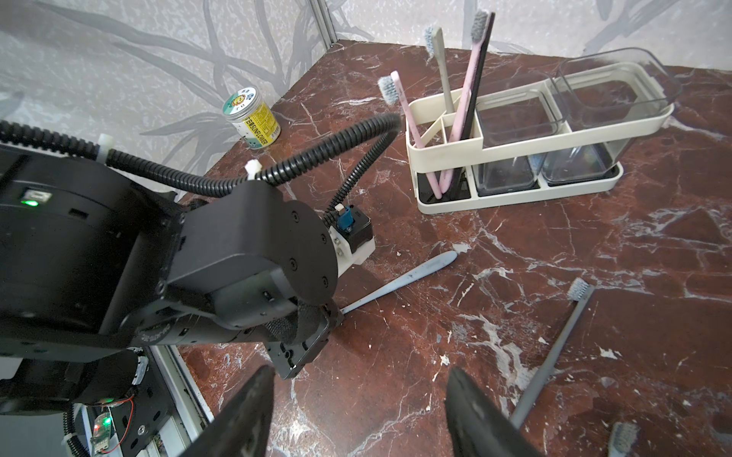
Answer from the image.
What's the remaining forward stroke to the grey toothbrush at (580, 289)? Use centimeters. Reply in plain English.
Depth-wise, along the approach, the grey toothbrush at (580, 289) lies in front of the fingers by 14.6cm.

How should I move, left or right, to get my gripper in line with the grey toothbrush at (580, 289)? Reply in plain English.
Measured against the claw, the grey toothbrush at (580, 289) lies right.

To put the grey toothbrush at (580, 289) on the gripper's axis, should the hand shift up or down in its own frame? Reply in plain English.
In the gripper's frame, the vertical direction toward the grey toothbrush at (580, 289) is down.

